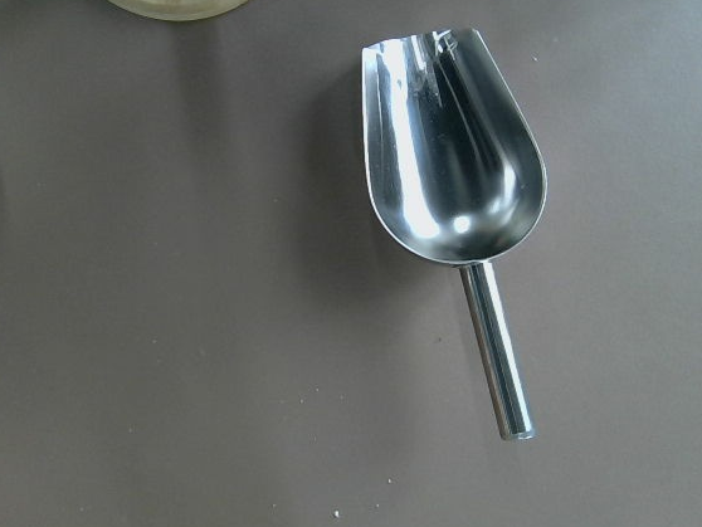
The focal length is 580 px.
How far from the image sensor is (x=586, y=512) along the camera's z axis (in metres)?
0.358

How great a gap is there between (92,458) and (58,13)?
0.870ft

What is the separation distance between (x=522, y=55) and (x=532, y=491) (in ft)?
0.877

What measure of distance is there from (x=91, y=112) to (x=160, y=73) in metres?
0.047

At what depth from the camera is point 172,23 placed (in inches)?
13.67

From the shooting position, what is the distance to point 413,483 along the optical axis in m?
0.353

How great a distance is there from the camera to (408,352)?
35.3 centimetres

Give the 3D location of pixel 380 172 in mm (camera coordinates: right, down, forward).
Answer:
(16, -50, 320)

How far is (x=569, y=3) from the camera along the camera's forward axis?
0.360 meters

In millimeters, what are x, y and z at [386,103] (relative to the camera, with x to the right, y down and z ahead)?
(21, -92, 331)

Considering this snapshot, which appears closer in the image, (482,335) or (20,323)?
(482,335)

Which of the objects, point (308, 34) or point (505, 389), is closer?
point (505, 389)

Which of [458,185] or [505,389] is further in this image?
[458,185]

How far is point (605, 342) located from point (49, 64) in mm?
376

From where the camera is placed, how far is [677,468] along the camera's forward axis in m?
0.361

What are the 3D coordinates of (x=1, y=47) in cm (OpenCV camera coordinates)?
(-20.7, -12.9, 34.1)

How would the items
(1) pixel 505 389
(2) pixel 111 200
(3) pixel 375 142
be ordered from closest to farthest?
(1) pixel 505 389 < (3) pixel 375 142 < (2) pixel 111 200

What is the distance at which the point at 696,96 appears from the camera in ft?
1.193

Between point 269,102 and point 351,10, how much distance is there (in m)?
0.076

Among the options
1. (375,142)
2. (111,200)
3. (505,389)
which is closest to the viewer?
(505,389)

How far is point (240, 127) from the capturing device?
1.145 feet

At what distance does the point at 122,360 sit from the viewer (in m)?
0.344

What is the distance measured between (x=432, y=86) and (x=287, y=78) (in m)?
0.087
